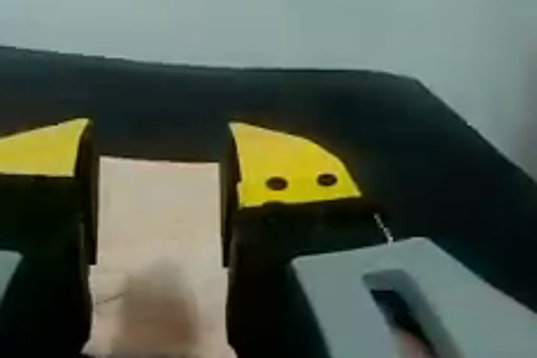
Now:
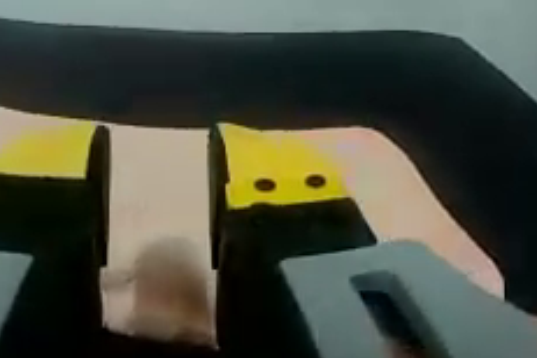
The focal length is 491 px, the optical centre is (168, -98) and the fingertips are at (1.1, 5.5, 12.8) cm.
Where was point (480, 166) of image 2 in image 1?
[437, 209]
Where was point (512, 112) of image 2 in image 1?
[475, 155]
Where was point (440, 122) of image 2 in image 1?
[399, 164]
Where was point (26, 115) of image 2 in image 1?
out of view
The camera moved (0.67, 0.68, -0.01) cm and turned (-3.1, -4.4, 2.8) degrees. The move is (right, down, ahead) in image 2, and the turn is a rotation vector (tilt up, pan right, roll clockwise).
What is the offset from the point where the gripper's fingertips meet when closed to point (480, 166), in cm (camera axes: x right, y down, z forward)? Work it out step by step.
In image 1: (437, 209)
Lens distortion: too large to triangulate
Estimated depth ~ 19.1 cm
Right of the camera ~ 16.3 cm
Down from the camera ~ 13.8 cm
Offset = (right, down, depth) - fingertips = (16.3, 13.8, 19.1) - (1.1, 5.5, 12.8) = (15.2, 8.3, 6.3) cm
Between the fingers? no
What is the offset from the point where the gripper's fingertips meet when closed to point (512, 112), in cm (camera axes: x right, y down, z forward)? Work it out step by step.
In image 1: (475, 155)
Lens distortion: too large to triangulate
Estimated depth ~ 25.0 cm
Right of the camera ~ 23.4 cm
Down from the camera ~ 14.3 cm
Offset = (right, down, depth) - fingertips = (23.4, 14.3, 25.0) - (1.1, 5.5, 12.8) = (22.3, 8.8, 12.2) cm
Between the fingers? no
